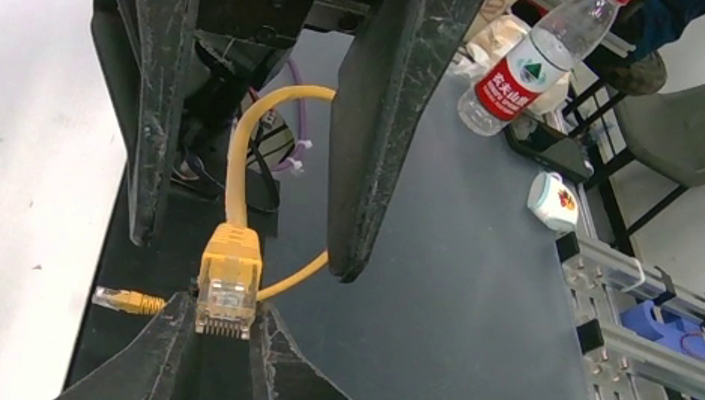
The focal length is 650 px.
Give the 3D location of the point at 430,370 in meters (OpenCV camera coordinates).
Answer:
(0.066, 0.149, 0.576)

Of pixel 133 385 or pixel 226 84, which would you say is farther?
pixel 226 84

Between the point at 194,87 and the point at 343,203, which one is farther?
the point at 194,87

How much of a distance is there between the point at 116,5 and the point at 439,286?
51.2 centimetres

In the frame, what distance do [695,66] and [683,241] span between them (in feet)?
2.27

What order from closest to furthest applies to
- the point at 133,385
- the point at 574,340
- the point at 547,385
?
the point at 133,385
the point at 547,385
the point at 574,340

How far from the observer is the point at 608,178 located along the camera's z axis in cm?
271.3

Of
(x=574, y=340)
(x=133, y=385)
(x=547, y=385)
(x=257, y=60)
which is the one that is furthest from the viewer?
(x=574, y=340)

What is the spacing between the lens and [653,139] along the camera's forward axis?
2.36m

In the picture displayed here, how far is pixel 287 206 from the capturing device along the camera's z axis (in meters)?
0.58

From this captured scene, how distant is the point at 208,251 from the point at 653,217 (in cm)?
273.6

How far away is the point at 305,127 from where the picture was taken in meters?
0.66

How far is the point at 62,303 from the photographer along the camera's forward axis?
0.41 m

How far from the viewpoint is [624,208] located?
2.71 m

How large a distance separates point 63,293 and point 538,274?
52.8 centimetres

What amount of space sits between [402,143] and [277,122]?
489 millimetres

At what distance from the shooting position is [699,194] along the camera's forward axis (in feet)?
8.40

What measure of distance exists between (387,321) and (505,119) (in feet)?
1.19

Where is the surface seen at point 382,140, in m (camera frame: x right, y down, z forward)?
(0.006, -0.013, 0.152)

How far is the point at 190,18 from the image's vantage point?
135 millimetres

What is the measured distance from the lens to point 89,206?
459 millimetres

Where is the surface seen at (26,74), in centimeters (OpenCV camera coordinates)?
(-26.0, -10.2, 49.1)

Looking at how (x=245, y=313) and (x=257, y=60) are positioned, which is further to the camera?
(x=257, y=60)
